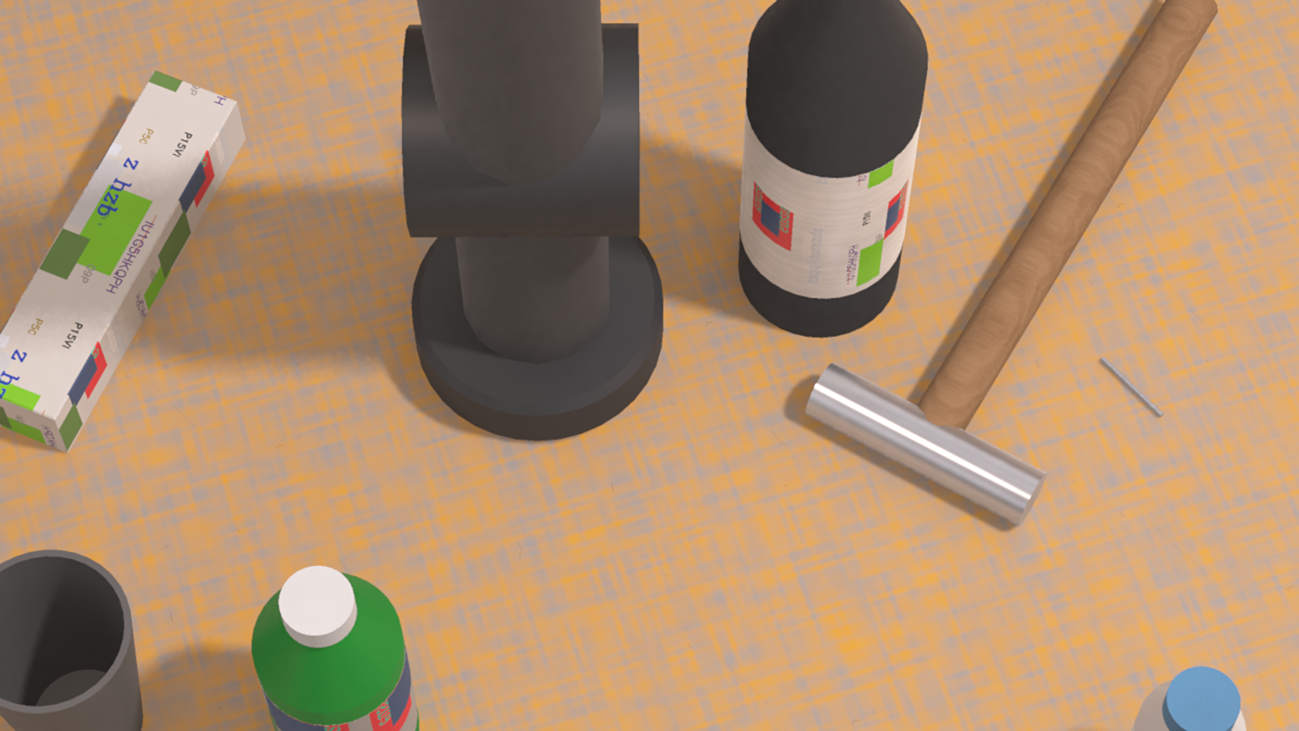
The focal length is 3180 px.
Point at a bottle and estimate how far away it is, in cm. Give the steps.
Position in the image: (333, 656)
Endpoints: (251, 648), (405, 648)
Size in the image = 405 - 251 = 154 px
Physical size: about 6.2 cm
Depth = focal length * physical size / size in the image = 3180 * 6.2 / 154 = 128.0 cm
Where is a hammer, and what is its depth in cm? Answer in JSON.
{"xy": [1015, 296], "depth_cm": 146.9}
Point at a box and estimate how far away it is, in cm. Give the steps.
Position in the image: (113, 257)
Endpoints: (13, 430), (205, 89)
Size in the image = sqrt((205 - 13)^2 + (430 - 89)^2) = 391 px
Physical size: about 18.6 cm
Depth = focal length * physical size / size in the image = 3180 * 18.6 / 391 = 151.3 cm
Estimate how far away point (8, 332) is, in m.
1.450
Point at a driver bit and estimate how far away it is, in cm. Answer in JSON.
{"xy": [1131, 387], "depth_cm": 147.3}
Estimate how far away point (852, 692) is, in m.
1.410
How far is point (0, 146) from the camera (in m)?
1.536
